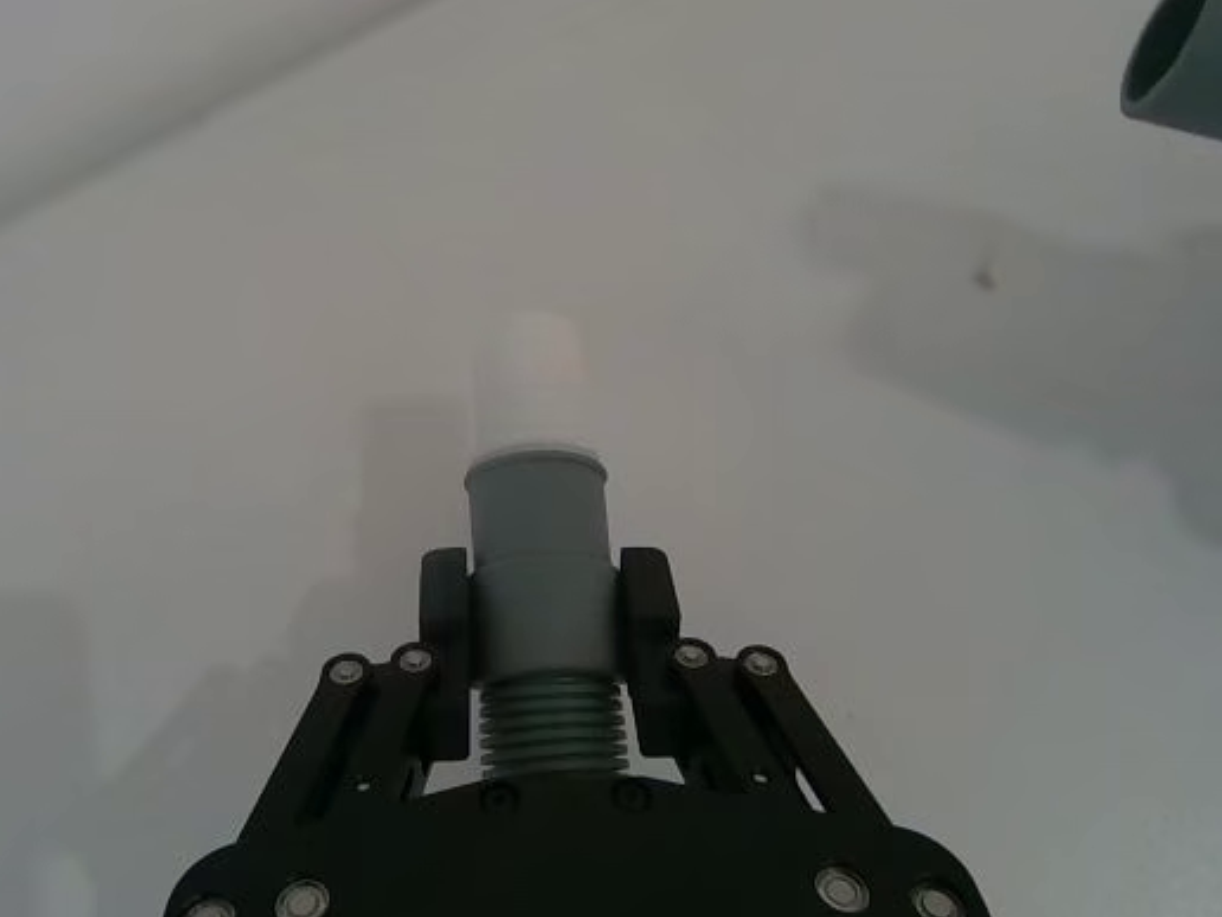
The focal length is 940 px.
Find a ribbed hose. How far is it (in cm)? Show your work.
Pixel: (548, 721)
Opposite edges: (481, 727), (620, 720)
Span in pixels = √((620 − 481)² + (727 − 720)²) = 139 px
Real span ≈ 2.3 cm
Distance = focal length × real span / span in pixels = 940 × 2.3 / 139 = 15.6 cm
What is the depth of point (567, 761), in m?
0.15
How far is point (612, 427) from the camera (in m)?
0.24
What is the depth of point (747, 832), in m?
0.11
